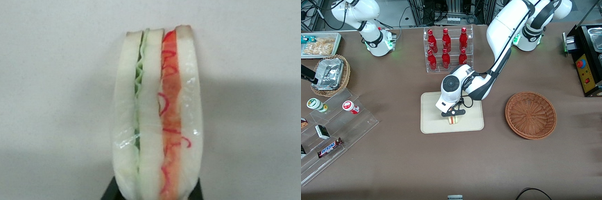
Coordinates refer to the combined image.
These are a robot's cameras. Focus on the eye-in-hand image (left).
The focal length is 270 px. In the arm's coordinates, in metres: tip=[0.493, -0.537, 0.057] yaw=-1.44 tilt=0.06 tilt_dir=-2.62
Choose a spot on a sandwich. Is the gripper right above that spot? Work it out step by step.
Sandwich: pixel (158, 142)
Going straight down, the gripper lands at: (157, 189)
Error right in the image: about 0.002 m
Error up in the image: about 0.039 m
Image right, in the arm's axes = (cos(yaw), sin(yaw)) = (cos(-1.44), sin(-1.44)) = (0.130, -0.991)
Image up, in the arm's axes = (-sin(yaw), cos(yaw)) = (0.991, 0.130)
Move = error right * image right + error up * image up = 0.002 * (0.130, -0.991) + 0.039 * (0.991, 0.130) = (0.039, 0.003) m
Goal = tip + move = (0.493, -0.537) + (0.039, 0.003) = (0.532, -0.534) m
Distance to move = sqrt(0.039^2 + 0.003^2) = 0.039 m
Lined up (within 0.02 m)? 0.039 >= 0.02, so no
